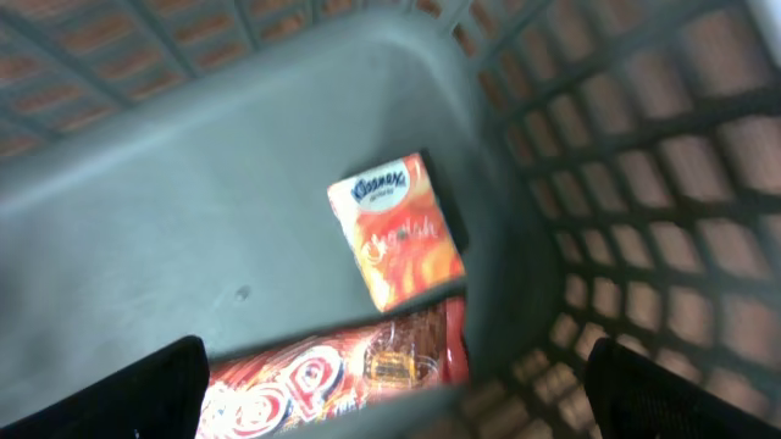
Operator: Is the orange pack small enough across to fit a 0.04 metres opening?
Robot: no
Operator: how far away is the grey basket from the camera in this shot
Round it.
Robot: around 0.19 metres
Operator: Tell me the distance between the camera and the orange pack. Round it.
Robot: around 0.21 metres
